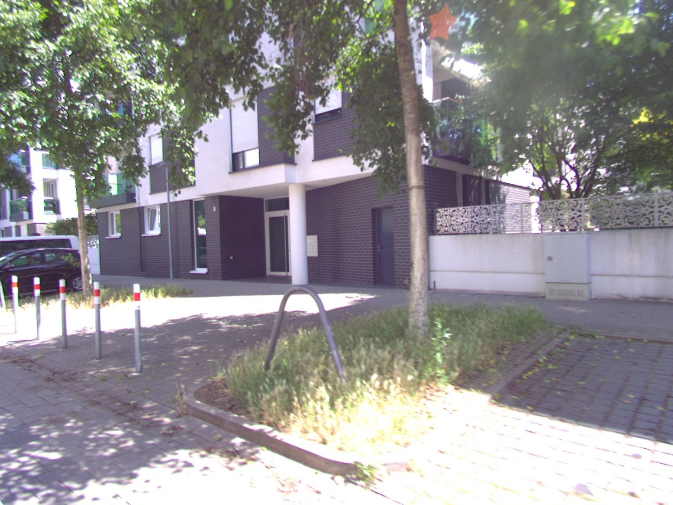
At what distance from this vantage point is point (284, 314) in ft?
27.0

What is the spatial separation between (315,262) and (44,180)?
25095 mm

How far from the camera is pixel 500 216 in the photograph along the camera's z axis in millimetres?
10135

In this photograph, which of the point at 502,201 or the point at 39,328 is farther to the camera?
the point at 502,201

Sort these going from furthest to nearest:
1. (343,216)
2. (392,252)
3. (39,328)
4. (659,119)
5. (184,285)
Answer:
(184,285)
(343,216)
(392,252)
(659,119)
(39,328)

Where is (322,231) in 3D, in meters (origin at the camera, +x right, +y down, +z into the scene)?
(-0.47, -0.67, 14.95)

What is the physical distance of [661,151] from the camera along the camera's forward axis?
1044 cm

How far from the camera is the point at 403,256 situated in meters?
11.5

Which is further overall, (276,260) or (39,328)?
(276,260)

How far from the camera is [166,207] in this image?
720 inches

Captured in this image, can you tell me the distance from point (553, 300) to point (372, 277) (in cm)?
508

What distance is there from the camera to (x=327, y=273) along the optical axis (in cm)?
1477

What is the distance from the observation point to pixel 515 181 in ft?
52.8

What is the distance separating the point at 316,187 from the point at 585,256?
8582mm

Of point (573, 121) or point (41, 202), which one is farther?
point (41, 202)

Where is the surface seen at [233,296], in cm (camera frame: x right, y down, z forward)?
(-264, 108, 1148)

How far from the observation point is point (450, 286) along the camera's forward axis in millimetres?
10767

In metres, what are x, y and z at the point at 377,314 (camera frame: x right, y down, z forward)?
(0.64, 0.97, 7.26)

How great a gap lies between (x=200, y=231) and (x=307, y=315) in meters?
11.3

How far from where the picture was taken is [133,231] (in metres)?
20.1

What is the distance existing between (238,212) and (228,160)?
2530mm

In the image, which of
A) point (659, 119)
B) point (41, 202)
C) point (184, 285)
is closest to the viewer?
point (659, 119)

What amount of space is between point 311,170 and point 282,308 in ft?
17.3
